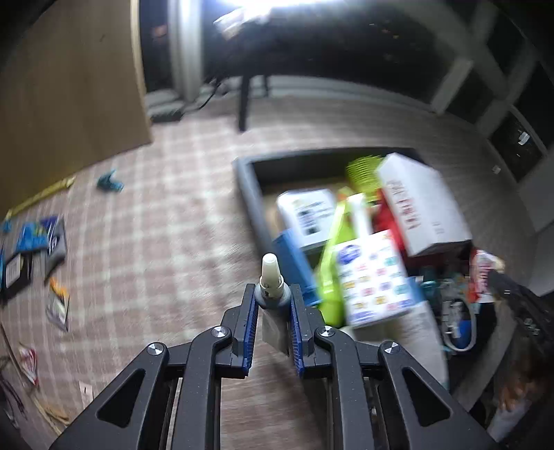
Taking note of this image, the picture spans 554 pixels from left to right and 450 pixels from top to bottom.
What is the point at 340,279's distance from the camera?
0.17m

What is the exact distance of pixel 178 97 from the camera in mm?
337

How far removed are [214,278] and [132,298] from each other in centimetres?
9.8

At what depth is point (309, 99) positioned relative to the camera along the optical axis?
0.40 m

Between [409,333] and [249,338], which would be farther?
[409,333]

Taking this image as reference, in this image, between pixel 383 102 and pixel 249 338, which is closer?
pixel 249 338

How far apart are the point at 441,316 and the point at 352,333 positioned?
0.15m

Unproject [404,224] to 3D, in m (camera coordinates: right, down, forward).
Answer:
(0.144, -0.012, 0.204)

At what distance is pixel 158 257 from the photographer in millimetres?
212

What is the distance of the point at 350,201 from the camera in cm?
21.3

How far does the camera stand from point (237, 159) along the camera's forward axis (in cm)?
22.7

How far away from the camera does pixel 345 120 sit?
38.4cm

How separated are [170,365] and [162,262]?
0.17 metres

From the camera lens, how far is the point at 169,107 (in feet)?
1.09

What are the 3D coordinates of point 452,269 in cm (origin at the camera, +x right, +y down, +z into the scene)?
(25.1, 4.8, 22.1)

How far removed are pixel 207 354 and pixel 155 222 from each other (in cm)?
21.3

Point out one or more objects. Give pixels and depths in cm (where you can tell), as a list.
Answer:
- small glue tube [272, 277]: 9.2 cm
- dark tray [248, 194]: 20.8 cm
- blue clip [110, 182]: 23.7 cm
- wooden cabinet [69, 97]

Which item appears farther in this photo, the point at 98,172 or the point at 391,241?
the point at 98,172
